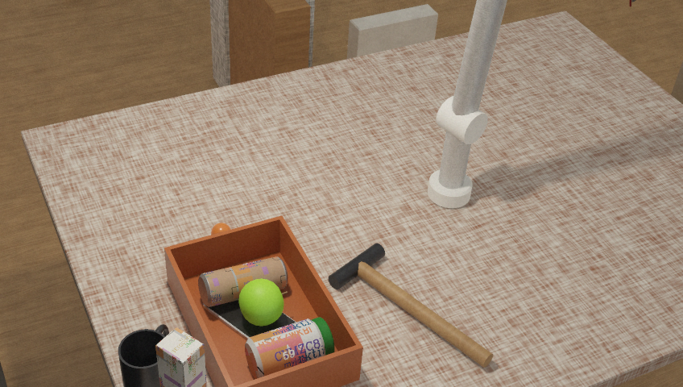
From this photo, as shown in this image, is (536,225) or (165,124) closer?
(536,225)

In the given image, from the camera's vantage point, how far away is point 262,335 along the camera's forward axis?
4.376 ft

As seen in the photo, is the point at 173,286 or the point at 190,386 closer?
the point at 190,386

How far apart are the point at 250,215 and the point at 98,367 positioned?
31.57 inches

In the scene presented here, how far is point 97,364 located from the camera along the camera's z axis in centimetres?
220.4

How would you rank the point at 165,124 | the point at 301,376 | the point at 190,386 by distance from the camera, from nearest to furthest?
the point at 190,386, the point at 301,376, the point at 165,124

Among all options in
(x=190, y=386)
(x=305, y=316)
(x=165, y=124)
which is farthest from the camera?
(x=165, y=124)

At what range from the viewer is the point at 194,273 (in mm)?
1502

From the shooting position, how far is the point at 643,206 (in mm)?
1702

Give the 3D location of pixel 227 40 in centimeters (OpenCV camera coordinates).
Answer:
(-35.9, -48.0, 290.4)

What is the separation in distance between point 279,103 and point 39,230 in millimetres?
1000

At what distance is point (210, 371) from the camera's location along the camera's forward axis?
1.34m

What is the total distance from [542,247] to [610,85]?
563 mm

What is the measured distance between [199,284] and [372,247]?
0.976ft

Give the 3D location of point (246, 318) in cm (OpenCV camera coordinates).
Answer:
(-14.3, 18.9, 139.5)

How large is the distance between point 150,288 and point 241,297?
0.589 feet

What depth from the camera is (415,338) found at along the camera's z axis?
143.4 centimetres

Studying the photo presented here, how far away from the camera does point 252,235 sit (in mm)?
1507

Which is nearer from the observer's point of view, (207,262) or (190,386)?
(190,386)

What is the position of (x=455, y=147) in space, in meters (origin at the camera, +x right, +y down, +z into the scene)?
(0.197, -0.080, 1.593)

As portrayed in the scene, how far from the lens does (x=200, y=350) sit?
1.15 metres

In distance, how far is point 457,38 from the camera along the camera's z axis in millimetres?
2112

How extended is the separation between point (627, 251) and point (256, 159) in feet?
2.27
